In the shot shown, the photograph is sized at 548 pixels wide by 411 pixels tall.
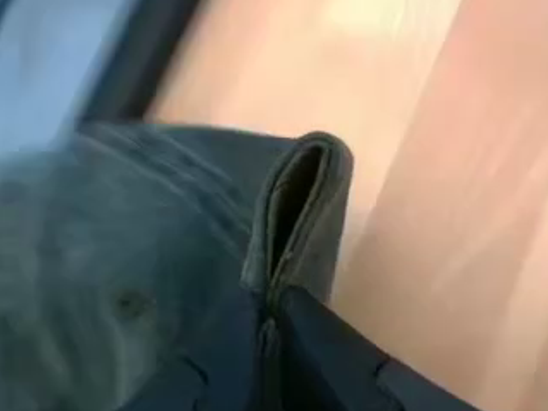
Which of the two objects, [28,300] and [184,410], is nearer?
[184,410]

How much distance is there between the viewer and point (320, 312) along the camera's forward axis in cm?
9.3

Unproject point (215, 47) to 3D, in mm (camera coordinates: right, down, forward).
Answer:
(-26, -69, 245)

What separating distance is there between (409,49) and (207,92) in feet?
0.273

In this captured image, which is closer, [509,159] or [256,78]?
[509,159]

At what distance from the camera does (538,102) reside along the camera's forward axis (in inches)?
7.77

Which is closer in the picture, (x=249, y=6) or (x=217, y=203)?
(x=217, y=203)

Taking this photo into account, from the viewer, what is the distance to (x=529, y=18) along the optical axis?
0.207m

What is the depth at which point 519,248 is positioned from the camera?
185 mm

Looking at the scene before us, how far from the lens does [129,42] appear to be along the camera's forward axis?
24.3cm

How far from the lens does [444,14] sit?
218mm

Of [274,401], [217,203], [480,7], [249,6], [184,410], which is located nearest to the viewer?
[184,410]

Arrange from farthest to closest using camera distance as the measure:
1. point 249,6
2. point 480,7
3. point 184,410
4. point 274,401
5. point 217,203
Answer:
point 249,6 → point 480,7 → point 217,203 → point 274,401 → point 184,410

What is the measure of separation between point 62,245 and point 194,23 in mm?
120

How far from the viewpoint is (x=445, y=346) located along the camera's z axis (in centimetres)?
18.2

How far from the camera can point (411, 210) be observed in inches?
7.82

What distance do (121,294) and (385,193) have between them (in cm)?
10.0

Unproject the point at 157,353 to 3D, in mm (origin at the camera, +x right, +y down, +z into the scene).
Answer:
(-40, 50, 185)

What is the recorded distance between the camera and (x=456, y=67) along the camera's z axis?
210 millimetres

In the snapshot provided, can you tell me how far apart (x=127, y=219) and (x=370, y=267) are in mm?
85

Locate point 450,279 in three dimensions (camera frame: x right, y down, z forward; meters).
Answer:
(0.057, 0.024, 0.188)

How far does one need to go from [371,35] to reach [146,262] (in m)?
0.124

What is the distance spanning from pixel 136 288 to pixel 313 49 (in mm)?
119
